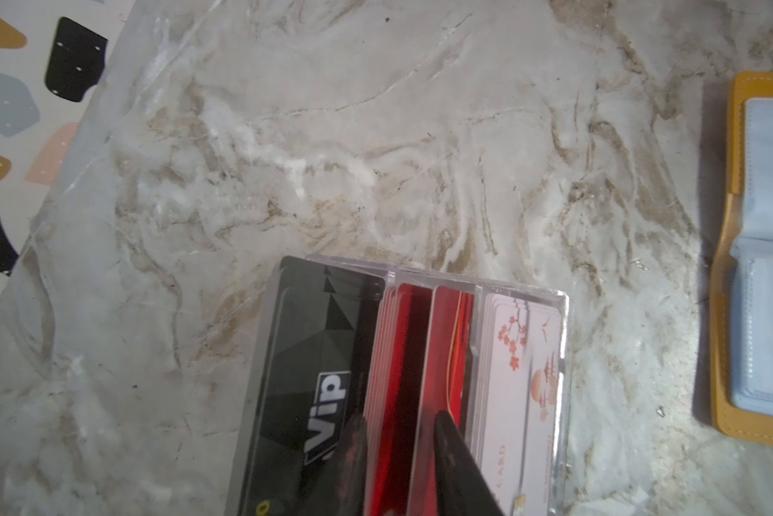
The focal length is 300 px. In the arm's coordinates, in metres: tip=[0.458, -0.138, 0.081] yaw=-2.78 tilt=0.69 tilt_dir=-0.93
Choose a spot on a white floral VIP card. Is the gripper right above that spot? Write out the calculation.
White floral VIP card: pixel (523, 324)
Going straight down, the gripper lands at: (403, 425)
Error right in the image ~ 0.046 m
Error up in the image ~ 0.032 m
Image right, in the arm's axes = (cos(yaw), sin(yaw)) = (cos(-2.78), sin(-2.78)) = (-0.935, -0.354)
Image up, in the arm's axes = (-sin(yaw), cos(yaw)) = (0.354, -0.935)
Move = error right * image right + error up * image up = 0.046 * (-0.935, -0.354) + 0.032 * (0.354, -0.935) = (-0.032, -0.046) m
Goal = tip + move = (0.458, -0.138) + (-0.032, -0.046) = (0.426, -0.184) m
Length of the move = sqrt((-0.032)**2 + (-0.046)**2) = 0.056 m
Lined up (within 0.02 m)? 0.056 >= 0.02, so no
